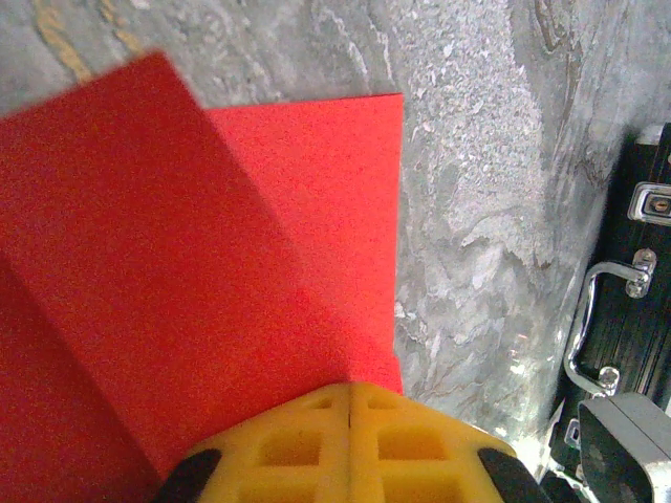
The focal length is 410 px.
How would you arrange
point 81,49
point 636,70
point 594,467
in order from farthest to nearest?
point 636,70, point 594,467, point 81,49

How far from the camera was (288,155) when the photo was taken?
0.213ft

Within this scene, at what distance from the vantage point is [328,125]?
0.070 meters

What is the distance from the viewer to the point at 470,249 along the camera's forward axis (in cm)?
13.2

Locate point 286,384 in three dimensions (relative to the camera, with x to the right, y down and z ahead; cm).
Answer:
(-1.0, 2.5, 7.8)

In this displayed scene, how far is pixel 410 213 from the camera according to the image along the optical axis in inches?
3.87

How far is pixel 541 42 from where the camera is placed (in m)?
0.133

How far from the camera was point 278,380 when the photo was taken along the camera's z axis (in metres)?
0.076

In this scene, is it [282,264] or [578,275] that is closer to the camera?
[282,264]

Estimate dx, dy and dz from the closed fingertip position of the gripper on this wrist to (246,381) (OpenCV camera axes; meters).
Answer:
(-0.017, -0.013, -0.023)

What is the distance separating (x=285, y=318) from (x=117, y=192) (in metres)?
0.036

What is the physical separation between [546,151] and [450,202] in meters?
0.079

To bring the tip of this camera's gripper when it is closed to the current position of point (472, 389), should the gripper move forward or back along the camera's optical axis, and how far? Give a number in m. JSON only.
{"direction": "forward", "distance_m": 0.078}

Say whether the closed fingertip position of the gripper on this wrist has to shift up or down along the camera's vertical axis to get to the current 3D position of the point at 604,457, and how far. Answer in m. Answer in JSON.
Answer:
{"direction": "down", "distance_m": 0.042}

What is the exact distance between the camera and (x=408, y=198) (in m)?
0.096

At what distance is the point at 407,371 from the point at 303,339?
5.2 centimetres

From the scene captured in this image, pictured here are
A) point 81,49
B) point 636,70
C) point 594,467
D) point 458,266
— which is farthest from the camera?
point 636,70

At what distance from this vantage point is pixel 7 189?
4.0 cm

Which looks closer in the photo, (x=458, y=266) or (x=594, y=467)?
(x=458, y=266)

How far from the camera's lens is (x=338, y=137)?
7.2 cm

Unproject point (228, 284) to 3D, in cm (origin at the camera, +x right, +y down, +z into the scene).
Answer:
(-1.7, 0.5, 6.3)

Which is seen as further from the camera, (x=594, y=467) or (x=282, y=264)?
(x=594, y=467)

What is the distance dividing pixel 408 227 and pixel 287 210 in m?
0.040

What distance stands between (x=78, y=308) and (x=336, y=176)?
0.045m

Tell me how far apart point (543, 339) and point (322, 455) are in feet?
0.772

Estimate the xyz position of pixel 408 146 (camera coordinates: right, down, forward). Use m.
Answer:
(0.015, -0.023, 0.091)

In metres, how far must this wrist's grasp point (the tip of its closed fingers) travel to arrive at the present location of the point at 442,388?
0.064
